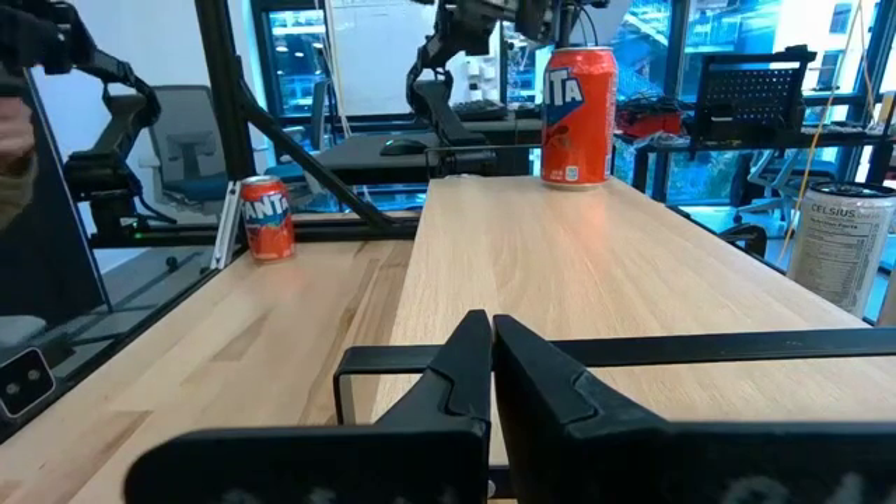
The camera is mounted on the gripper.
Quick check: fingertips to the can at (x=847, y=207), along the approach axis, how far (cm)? 23.7 cm
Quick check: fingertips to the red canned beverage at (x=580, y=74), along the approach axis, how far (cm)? 31.7 cm
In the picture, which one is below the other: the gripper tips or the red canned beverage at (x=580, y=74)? the gripper tips
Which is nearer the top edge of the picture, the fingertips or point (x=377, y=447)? the fingertips
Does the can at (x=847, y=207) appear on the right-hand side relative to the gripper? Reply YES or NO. YES
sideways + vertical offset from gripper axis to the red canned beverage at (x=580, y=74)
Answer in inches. right 3.7 in, then up 2.5 in
